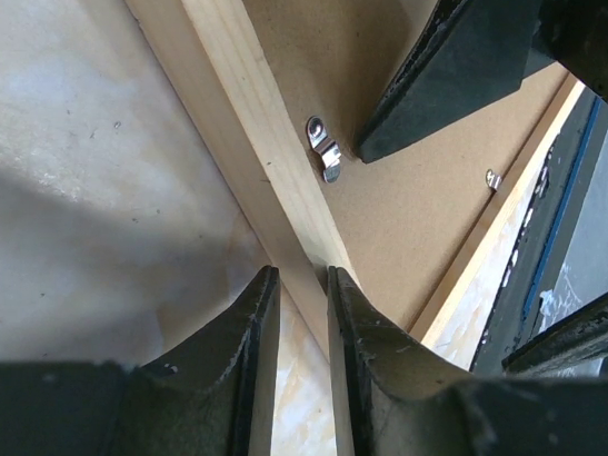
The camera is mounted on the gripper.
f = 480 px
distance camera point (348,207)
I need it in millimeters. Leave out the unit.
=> 169
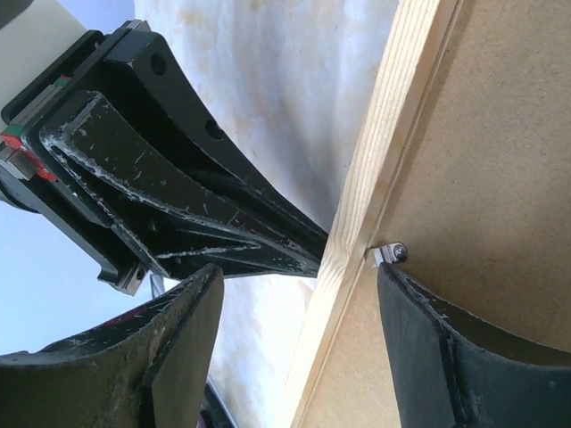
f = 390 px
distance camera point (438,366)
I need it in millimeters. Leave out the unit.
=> 80
